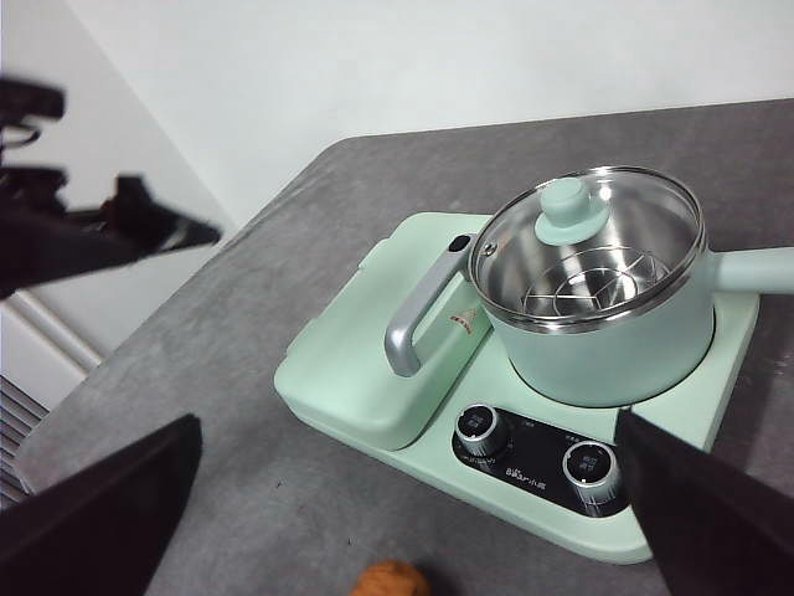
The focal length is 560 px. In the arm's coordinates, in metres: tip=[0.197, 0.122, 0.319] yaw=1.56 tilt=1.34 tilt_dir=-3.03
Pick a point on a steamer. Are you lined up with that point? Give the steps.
Steamer: pixel (608, 323)
Where the gripper would land if lowered straight down: below the picture
Error right in the picture ~ 0.059 m
Error up in the picture ~ 0.182 m
Picture right, in the arm's axes = (cos(yaw), sin(yaw)) = (cos(1.56), sin(1.56)) = (0.011, 1.000)
Picture up, in the arm's axes = (-sin(yaw), cos(yaw)) = (-1.000, 0.011)
Move = error right * picture right + error up * picture up = 0.059 * (0.011, 1.000) + 0.182 * (-1.000, 0.011) = (-0.181, 0.061) m
Goal = tip + move = (0.197, 0.122) + (-0.181, 0.061) = (0.016, 0.183) m
Distance to move = sqrt((-0.181)**2 + 0.061**2) = 0.191 m
Lined up (within 0.02 m)? 0.191 >= 0.02, so no
